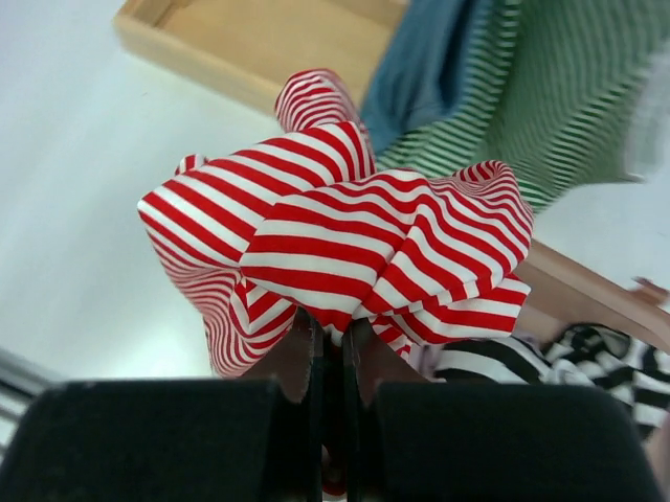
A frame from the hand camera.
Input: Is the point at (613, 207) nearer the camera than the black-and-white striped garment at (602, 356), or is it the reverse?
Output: I'd say the black-and-white striped garment at (602, 356).
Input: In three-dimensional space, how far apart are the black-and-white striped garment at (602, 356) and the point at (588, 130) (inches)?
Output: My estimate is 10.6 inches.
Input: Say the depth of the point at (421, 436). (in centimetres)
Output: That's 3.9 centimetres.
